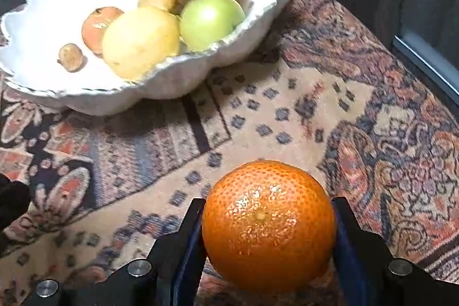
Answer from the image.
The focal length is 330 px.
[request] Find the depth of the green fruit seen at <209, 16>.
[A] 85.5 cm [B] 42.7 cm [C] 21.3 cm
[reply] C
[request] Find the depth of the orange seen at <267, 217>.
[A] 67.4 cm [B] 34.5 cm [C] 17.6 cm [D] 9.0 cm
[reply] D
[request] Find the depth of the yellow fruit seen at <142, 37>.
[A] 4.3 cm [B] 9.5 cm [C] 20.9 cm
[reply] C
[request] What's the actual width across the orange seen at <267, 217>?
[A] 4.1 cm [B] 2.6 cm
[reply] A
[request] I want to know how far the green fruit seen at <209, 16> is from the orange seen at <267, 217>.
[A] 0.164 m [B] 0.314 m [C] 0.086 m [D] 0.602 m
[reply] A
